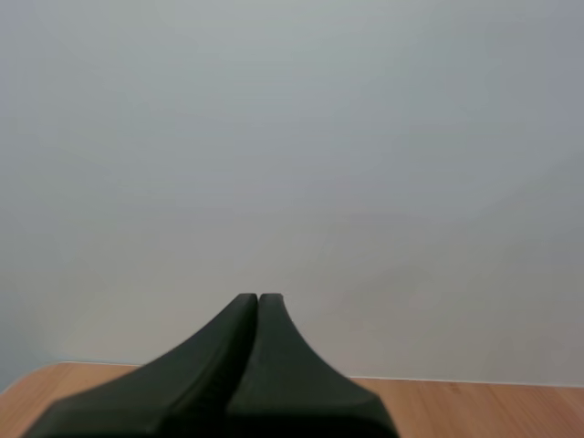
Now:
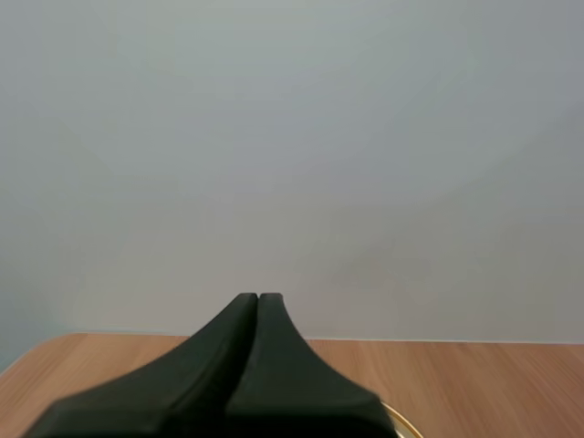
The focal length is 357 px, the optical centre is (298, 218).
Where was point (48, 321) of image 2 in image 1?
[37, 349]
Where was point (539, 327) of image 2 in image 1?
[529, 369]
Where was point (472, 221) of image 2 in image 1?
[464, 264]
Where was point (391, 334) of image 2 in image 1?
[382, 372]
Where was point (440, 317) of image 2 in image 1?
[431, 356]
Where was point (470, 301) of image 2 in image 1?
[461, 342]
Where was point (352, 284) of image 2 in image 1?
[345, 322]
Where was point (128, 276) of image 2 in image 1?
[121, 307]
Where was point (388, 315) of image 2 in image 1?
[379, 353]
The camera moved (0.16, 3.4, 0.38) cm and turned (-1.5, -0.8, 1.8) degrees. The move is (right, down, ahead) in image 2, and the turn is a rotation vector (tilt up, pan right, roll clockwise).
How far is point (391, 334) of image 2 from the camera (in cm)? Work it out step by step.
Match in image 1: (382, 372)
Lens distortion: small
Without the rotation = (382, 372) rotated by (1.5, 0.8, -1.8) degrees = (391, 359)
Disparity in y = 359 - 334 = 25 px
Pixels from centre = 359 - 218 = 141 px
Depth = (focal length × move down - pixels from centre × move ahead) / disparity = (357 × 3.4 - 141 × 0.38) / 25 = (1213.8 - 53.58) / 25 = 1160.22 / 25 = 46.4 cm
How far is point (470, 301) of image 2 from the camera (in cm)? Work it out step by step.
Match in image 1: (461, 342)
Lens distortion: small
Without the rotation = (461, 342) rotated by (1.5, 0.8, -1.8) degrees = (469, 327)
Disparity in y = 327 - 301 = 26 px
Pixels from centre = 327 - 218 = 109 px
Depth = (focal length × move down - pixels from centre × move ahead) / disparity = (357 × 3.4 - 109 × 0.38) / 26 = (1213.8 - 41.42) / 26 = 1172.38 / 26 = 45.1 cm
